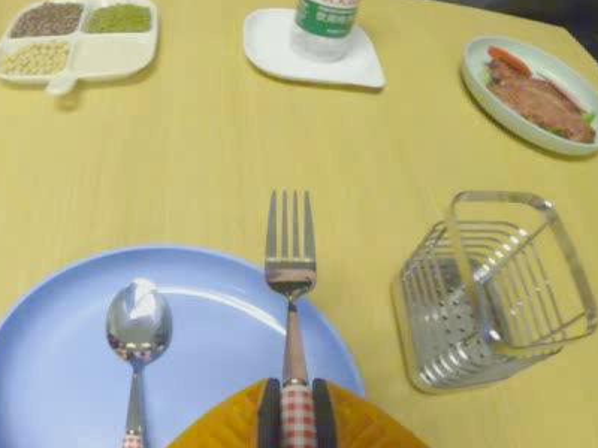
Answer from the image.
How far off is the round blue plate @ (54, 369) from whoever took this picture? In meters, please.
0.234 m from the camera.

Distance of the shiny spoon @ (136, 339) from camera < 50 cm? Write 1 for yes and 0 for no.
1

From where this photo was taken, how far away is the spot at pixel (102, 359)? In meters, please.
0.245 m from the camera.

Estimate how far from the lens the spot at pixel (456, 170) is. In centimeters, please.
Roughly 40.6 cm from the viewpoint.

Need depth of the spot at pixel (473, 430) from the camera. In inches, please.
That's 10.2 in.

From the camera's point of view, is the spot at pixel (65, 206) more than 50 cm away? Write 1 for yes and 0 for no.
0

